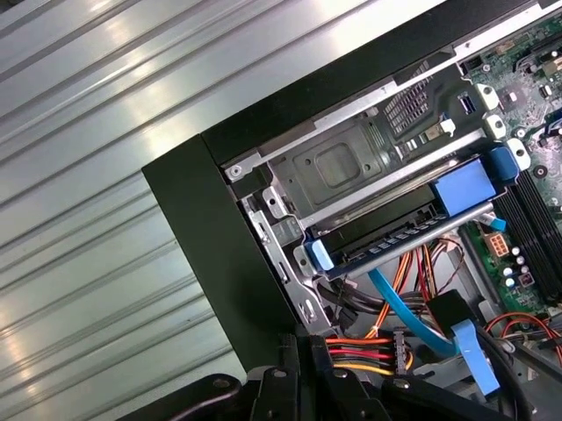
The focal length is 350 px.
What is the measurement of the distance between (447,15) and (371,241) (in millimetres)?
115

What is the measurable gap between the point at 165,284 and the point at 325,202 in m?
0.182

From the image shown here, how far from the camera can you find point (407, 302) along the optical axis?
0.276 metres

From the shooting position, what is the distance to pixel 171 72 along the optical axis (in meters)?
0.348

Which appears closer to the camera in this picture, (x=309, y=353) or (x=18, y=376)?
(x=309, y=353)

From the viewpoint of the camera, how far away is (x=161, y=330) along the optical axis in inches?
13.91

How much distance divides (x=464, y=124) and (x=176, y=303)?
29.8 centimetres

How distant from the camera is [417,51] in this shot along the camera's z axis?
0.163m

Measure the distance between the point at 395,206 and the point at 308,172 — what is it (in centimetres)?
15.8

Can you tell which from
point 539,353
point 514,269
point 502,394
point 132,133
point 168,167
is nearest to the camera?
point 168,167

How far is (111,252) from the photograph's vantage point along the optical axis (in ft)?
1.168

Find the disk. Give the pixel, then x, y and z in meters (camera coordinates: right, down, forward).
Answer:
(386, 230), at (0.056, 0.008, 0.185)

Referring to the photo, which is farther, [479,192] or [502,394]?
[502,394]

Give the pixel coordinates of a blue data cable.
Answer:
[399,307]

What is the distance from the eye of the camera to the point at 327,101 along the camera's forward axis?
0.166 m

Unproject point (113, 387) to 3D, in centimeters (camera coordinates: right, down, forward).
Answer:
(-17.3, 17.9, 35.6)

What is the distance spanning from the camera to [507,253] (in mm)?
311

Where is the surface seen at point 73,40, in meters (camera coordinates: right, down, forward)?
(-0.212, -0.178, 0.351)

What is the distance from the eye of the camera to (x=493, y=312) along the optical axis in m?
0.319
